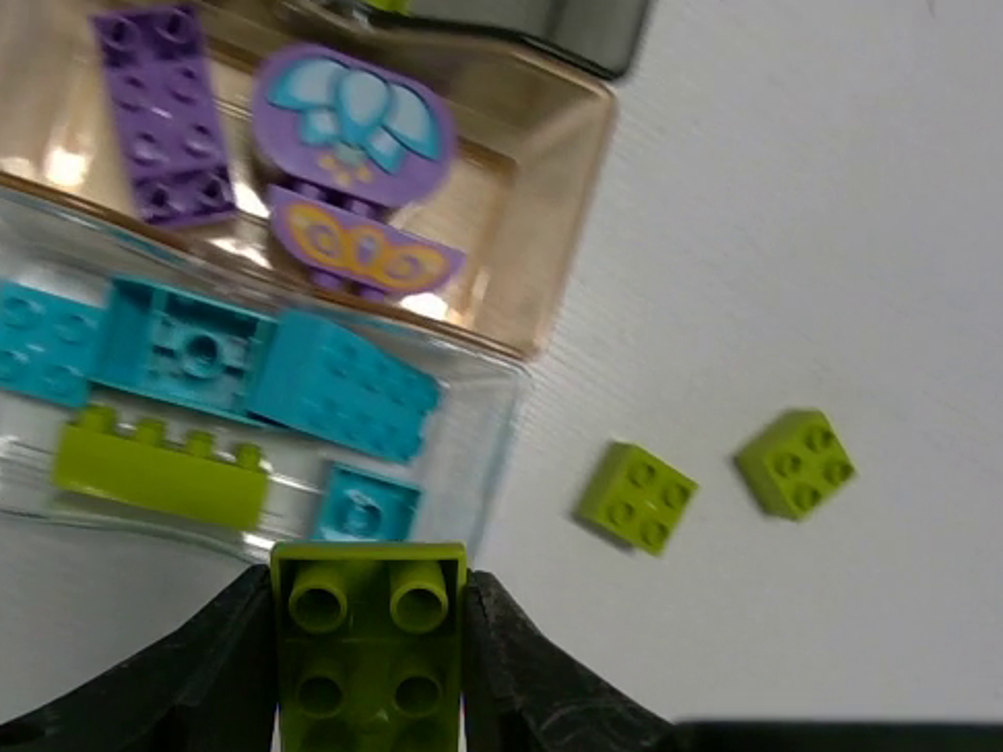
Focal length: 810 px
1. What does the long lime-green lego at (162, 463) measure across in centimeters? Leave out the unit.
2.2
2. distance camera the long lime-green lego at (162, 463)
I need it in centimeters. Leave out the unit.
24.5
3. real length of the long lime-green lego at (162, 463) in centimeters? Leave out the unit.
6.3
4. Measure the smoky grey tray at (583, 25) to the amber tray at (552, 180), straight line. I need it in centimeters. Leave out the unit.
5.1
